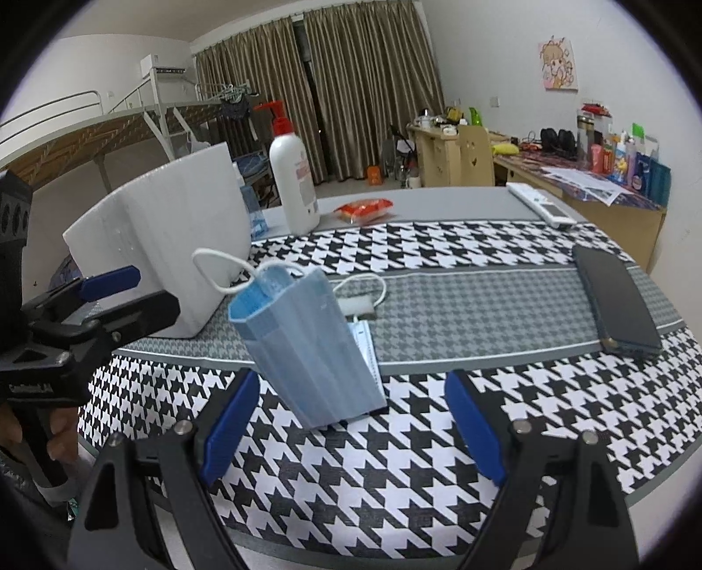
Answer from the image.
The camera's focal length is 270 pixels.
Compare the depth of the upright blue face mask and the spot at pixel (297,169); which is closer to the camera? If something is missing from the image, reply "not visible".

upright blue face mask

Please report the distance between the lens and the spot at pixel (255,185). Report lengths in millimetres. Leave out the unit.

3081

